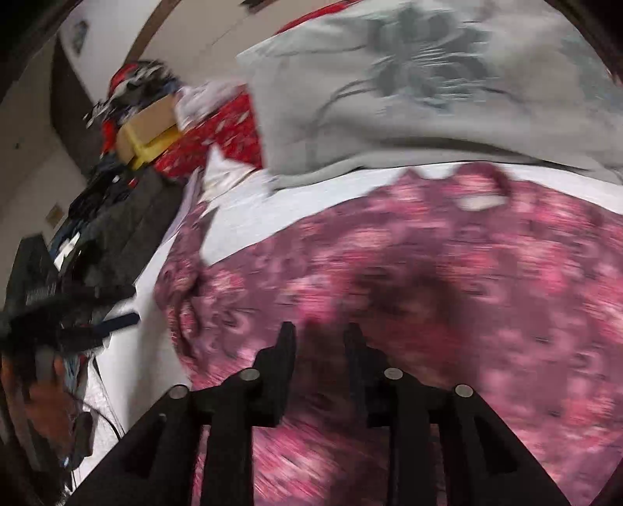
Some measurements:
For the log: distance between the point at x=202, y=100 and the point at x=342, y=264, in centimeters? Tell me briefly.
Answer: The Euclidean distance from the point at x=202, y=100 to the point at x=342, y=264 measures 64.8cm.
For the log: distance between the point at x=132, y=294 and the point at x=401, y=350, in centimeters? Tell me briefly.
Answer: The Euclidean distance from the point at x=132, y=294 to the point at x=401, y=350 measures 23.8cm.
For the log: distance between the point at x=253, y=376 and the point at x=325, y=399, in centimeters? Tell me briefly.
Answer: The Euclidean distance from the point at x=253, y=376 to the point at x=325, y=399 measures 8.0cm.
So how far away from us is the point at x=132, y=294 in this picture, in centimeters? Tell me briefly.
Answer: Relative to the camera, the point at x=132, y=294 sits at a depth of 18.3cm.
